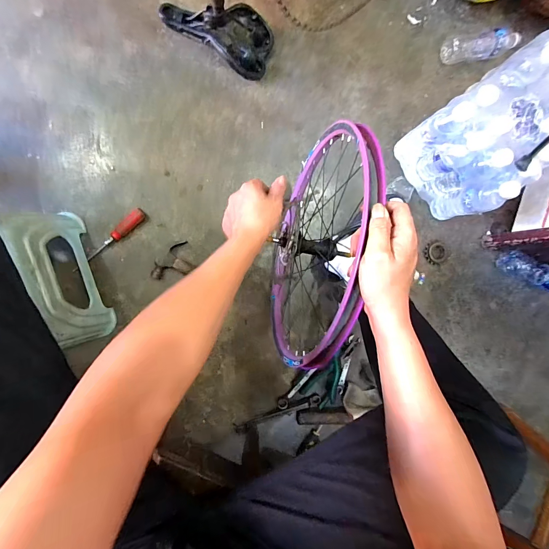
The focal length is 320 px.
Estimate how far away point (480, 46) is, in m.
0.779
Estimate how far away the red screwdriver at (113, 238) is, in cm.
69.9
